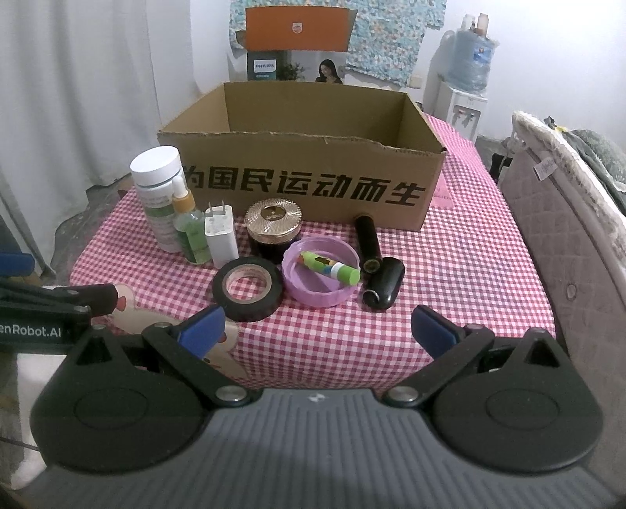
**Question:** how far between the white pill bottle at (157, 187) and the green stick at (330, 266)
A) 18.2 centimetres
B) 8.5 centimetres
C) 39.0 centimetres
**Answer:** A

**Question:** Between the cardboard box and the white charger plug, which is nearer the lens?
A) the white charger plug
B) the cardboard box
**Answer:** A

**Question:** Report the depth value at the quilted mattress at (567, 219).
A) 48.3 centimetres
B) 29.8 centimetres
C) 18.3 centimetres
**Answer:** A

**Question:** Measure the straight-line distance from the purple lid at (316, 295) to the black tube at (368, 243).
A) 8.1 centimetres
B) 11.8 centimetres
**Answer:** A

**Question:** In the real world, how long is the white charger plug?
A) 6.0 centimetres
B) 8.4 centimetres
**Answer:** A

